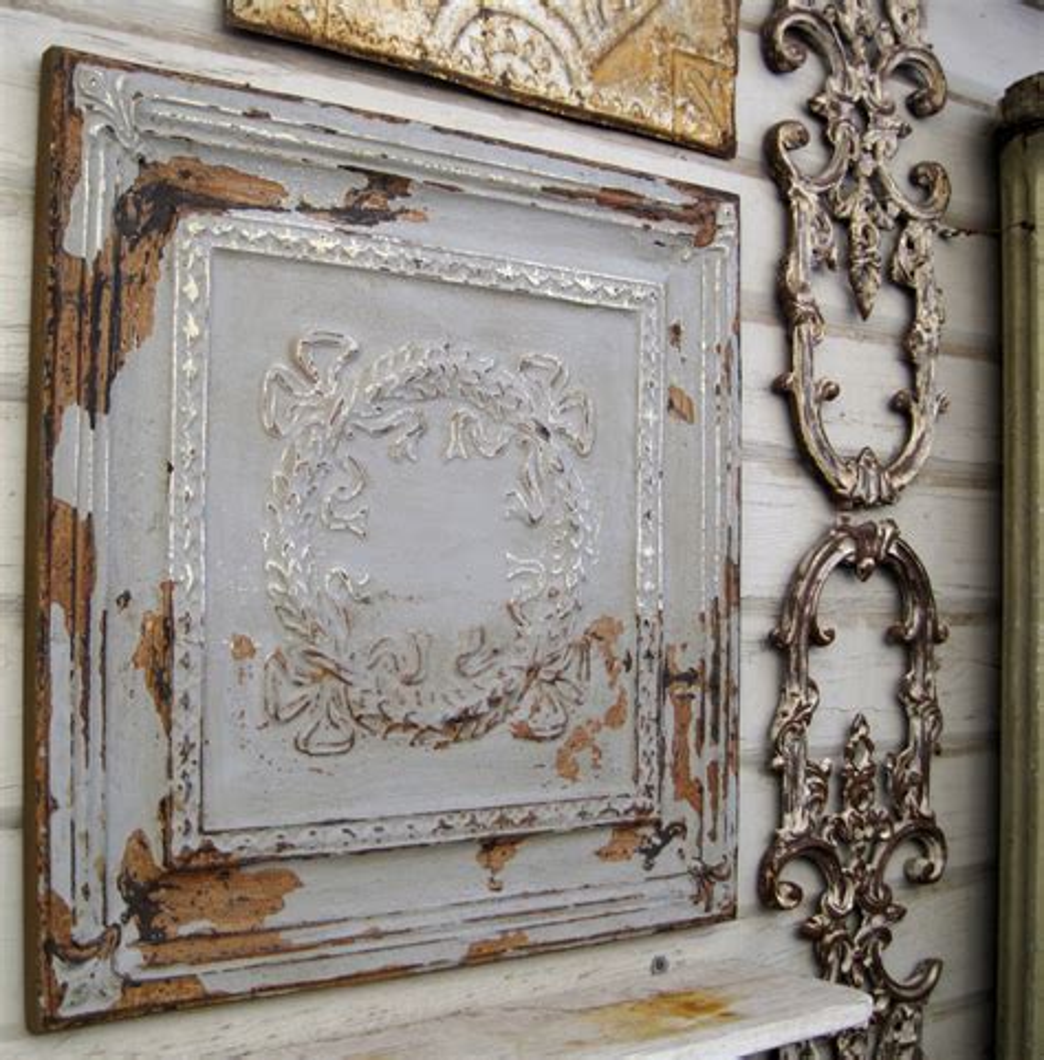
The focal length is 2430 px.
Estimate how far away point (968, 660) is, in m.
2.12
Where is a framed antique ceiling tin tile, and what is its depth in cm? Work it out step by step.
Position in the image: (364, 547)
Opposite edges: (357, 117), (371, 977)
Size in pixels = √((371 − 357)² + (977 − 117)²) = 860 px
Physical size ≈ 60.7 cm
Depth = focal length × physical size / size in pixels = 2430 × 60.7 / 860 = 171.5 cm
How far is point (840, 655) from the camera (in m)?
2.02
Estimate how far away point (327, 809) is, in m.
1.70
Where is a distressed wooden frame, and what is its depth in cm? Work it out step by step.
Position in the image: (144, 580)
Opposite edges: (309, 104), (355, 977)
Size in pixels = √((355 − 309)² + (977 − 104)²) = 874 px
Physical size ≈ 59.3 cm
Depth = focal length × physical size / size in pixels = 2430 × 59.3 / 874 = 164.9 cm
